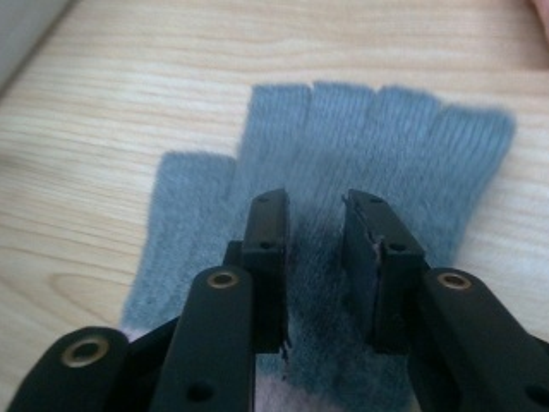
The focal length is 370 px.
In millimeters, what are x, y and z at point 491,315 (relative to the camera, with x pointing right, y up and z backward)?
(34, -17, -57)

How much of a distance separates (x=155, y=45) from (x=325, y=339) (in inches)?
6.63

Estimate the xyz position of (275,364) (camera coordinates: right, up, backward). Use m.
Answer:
(0.000, -0.036, -0.084)

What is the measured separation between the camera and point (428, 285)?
65 millimetres

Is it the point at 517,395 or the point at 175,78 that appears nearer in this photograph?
the point at 517,395

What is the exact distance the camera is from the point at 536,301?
10.4 centimetres

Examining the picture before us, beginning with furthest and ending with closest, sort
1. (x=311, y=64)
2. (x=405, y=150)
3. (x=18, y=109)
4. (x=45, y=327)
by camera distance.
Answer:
(x=18, y=109)
(x=311, y=64)
(x=45, y=327)
(x=405, y=150)

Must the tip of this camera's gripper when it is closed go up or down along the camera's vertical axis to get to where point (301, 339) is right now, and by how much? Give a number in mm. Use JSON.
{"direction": "down", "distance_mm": 24}

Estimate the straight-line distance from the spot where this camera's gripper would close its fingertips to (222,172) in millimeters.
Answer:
41

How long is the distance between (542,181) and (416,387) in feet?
0.292

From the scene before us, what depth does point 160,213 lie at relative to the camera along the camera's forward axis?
5.19 inches

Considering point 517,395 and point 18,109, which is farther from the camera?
point 18,109

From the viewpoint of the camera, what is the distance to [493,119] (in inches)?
4.79

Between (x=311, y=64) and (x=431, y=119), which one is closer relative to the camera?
(x=431, y=119)

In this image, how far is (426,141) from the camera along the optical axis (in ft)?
0.385

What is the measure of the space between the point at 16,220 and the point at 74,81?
3.01 inches

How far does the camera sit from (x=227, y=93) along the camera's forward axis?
0.163 metres

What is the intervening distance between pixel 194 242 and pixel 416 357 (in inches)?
2.63

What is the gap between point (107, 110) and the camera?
0.173 meters

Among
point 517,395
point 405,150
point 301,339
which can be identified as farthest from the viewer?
point 405,150

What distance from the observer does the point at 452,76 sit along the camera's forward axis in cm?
14.4

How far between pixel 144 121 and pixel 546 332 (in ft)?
0.537

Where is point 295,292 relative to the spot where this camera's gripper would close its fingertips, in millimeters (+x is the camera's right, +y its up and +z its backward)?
(-5, -15, 22)

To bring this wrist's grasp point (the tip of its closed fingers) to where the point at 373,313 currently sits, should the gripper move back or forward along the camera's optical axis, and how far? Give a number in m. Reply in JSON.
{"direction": "back", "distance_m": 0.040}

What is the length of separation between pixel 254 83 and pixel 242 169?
0.164 ft

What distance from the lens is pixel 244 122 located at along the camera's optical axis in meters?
0.154

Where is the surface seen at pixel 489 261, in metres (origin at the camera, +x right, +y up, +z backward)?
(0.065, -0.017, -0.111)
